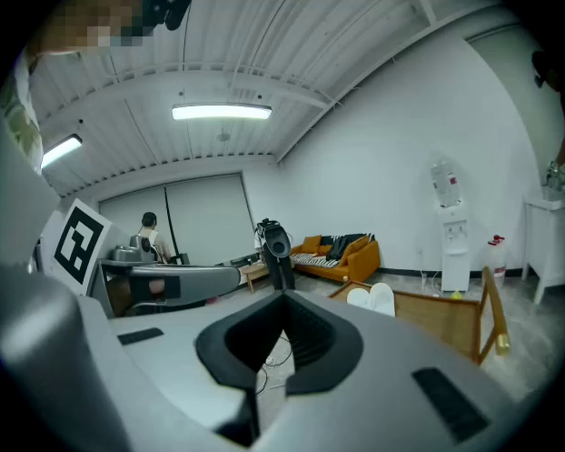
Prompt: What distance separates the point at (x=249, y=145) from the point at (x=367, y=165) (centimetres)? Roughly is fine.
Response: It comes to 229 centimetres.

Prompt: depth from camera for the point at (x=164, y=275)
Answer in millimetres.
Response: Depth: 85 millimetres.

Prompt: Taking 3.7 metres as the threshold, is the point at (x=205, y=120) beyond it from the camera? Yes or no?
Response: No

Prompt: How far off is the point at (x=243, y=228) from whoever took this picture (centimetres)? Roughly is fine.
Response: I'd estimate 304 centimetres.

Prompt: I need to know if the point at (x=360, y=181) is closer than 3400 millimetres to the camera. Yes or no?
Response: Yes

